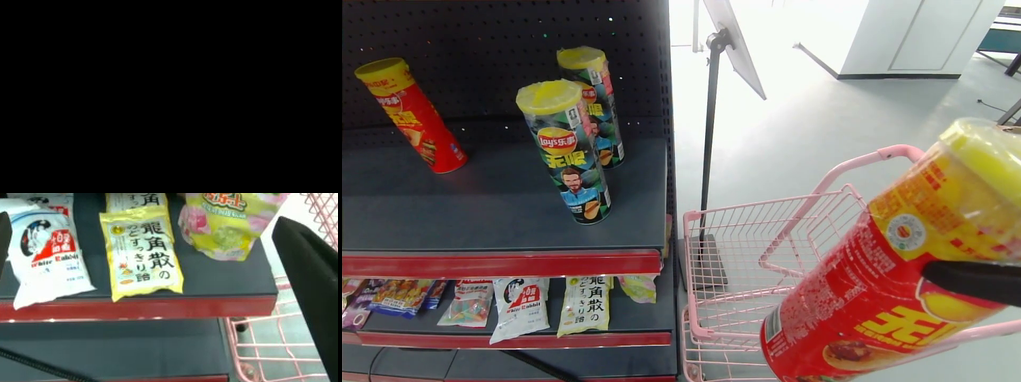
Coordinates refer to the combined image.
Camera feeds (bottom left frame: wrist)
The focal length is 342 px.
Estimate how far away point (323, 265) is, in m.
0.102
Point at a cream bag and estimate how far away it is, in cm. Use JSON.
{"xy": [140, 251], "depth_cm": 61.7}
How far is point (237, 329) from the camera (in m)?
1.004
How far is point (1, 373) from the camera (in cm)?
88.0
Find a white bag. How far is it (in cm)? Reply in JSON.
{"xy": [47, 251], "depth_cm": 58.3}
